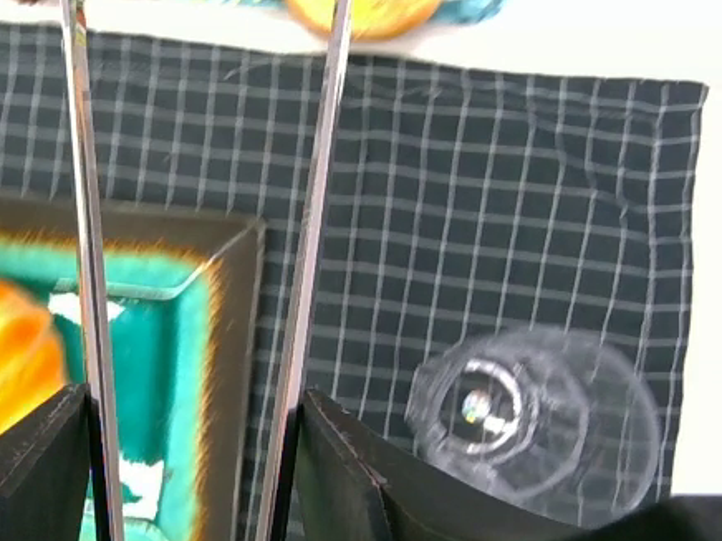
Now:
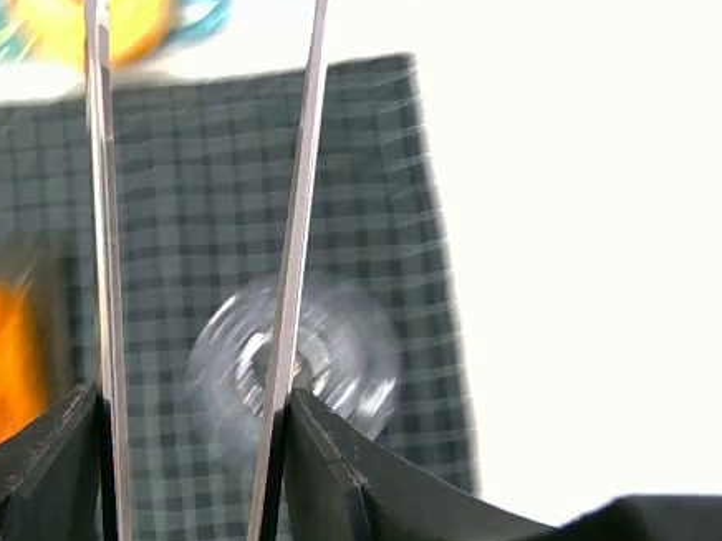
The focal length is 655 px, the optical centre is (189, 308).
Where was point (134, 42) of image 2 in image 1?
[412, 13]
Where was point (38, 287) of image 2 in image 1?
[236, 262]
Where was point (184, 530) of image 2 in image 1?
out of view
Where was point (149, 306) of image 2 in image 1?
[343, 310]
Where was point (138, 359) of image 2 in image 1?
[321, 367]
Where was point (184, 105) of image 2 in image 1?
[433, 92]
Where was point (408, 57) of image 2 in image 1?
[701, 89]
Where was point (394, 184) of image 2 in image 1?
[652, 232]
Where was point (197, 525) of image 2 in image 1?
out of view
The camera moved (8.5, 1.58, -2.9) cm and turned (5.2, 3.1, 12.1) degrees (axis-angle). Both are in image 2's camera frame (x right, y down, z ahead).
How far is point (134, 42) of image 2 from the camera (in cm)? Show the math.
Same point in image 1: (412, 13)
Lens distortion: small
Without the rotation = (412, 13) rotated by (-5.2, -3.1, -12.1) degrees = (309, 51)
Shift in x = 309 - 134 = 175 px
Pixels from centre = 309 - 189 = 120 px
Depth = (focal length × move right - pixels from centre × move ahead) / shift = (655 × 8.5 - 120 × (-2.9)) / 175 = (5567.5 - (-348)) / 175 = 5915.5 / 175 = 33.8 cm
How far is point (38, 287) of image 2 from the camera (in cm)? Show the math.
Same point in image 1: (236, 262)
Lens distortion: small
Without the rotation = (236, 262) rotated by (-5.2, -3.1, -12.1) degrees = (196, 316)
Shift in x = 196 - 38 = 158 px
Pixels from centre = 196 - 189 = 7 px
Depth = (focal length × move right - pixels from centre × move ahead) / shift = (655 × 8.5 - 7 × (-2.9)) / 158 = (5567.5 - (-20.3)) / 158 = 5587.8 / 158 = 35.4 cm
